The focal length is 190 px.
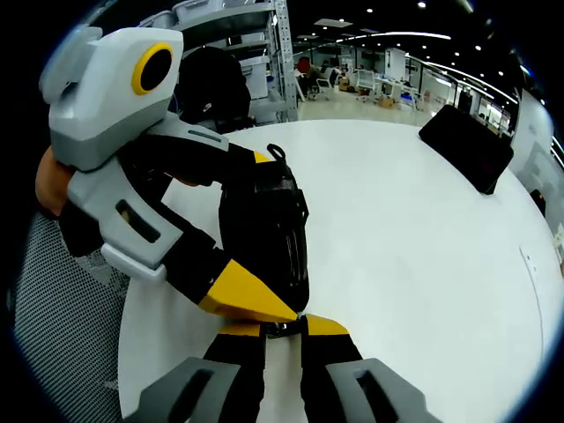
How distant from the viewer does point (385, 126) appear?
392 millimetres

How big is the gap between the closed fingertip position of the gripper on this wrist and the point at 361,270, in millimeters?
77

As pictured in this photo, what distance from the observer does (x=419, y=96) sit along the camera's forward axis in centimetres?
266.9

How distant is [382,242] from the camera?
170 mm

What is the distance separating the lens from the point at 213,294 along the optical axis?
77 mm

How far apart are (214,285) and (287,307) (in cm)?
4.3

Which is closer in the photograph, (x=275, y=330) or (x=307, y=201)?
(x=275, y=330)

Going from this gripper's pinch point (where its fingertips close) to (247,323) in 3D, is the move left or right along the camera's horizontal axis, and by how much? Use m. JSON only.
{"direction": "left", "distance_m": 0.024}

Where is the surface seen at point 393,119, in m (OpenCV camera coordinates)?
(1.828, -1.753, 2.357)

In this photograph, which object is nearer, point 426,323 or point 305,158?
point 426,323

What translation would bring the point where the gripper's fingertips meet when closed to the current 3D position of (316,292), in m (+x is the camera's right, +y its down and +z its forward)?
(0.024, -0.004, 0.025)

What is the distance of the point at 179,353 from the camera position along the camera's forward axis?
0.116 meters

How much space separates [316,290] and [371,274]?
0.172ft

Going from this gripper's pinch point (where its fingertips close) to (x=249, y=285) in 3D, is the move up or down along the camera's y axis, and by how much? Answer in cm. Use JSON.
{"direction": "up", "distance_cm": 3.1}

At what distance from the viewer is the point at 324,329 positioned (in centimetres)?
8.6

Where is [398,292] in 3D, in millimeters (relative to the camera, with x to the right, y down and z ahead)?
(101, 59, 134)

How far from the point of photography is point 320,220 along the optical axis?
0.662ft

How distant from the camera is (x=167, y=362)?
10.9 cm

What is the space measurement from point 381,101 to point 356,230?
411.4 cm

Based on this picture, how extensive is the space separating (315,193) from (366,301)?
0.472ft

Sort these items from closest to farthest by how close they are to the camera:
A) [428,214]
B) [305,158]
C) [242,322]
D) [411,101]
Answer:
[242,322], [428,214], [305,158], [411,101]

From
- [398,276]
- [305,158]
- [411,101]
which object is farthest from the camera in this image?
[411,101]

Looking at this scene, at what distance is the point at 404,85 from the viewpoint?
252.7 centimetres

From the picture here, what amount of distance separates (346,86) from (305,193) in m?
4.667

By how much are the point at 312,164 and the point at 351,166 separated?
61 mm

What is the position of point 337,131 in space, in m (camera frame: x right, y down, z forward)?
(0.120, -0.209, 0.371)
